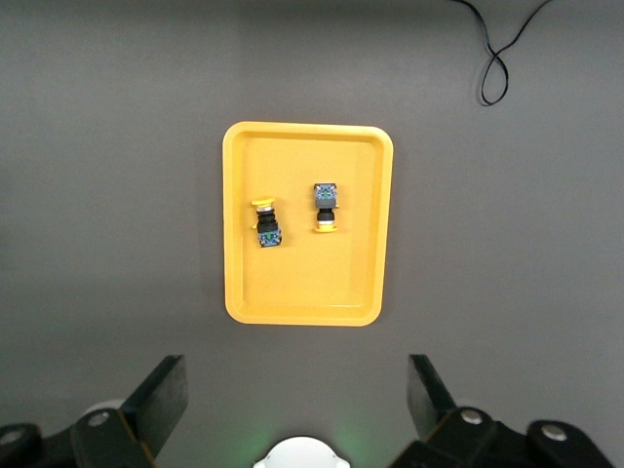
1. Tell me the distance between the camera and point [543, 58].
59.1 centimetres
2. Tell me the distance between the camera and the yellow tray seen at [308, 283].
66.4 centimetres
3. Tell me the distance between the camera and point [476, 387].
71.2 centimetres
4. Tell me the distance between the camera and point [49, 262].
64.9 centimetres
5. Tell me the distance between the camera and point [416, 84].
59.7 centimetres
